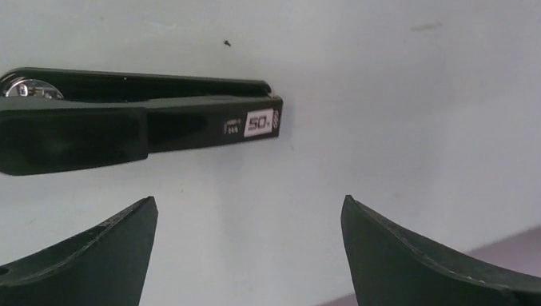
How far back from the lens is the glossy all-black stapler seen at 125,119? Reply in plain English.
It's about 6 inches away.
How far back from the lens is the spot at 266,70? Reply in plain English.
It's about 9 inches away.
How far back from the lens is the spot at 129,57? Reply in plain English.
It's about 8 inches away.
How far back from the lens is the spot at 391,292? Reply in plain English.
It's about 4 inches away.
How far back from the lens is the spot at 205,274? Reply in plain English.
It's about 11 inches away.
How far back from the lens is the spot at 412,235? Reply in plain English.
It's about 4 inches away.
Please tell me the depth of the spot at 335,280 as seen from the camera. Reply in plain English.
The camera is 13 inches from the spot at 335,280.
